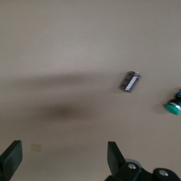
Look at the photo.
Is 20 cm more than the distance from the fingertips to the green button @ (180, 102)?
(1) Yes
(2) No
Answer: (2)
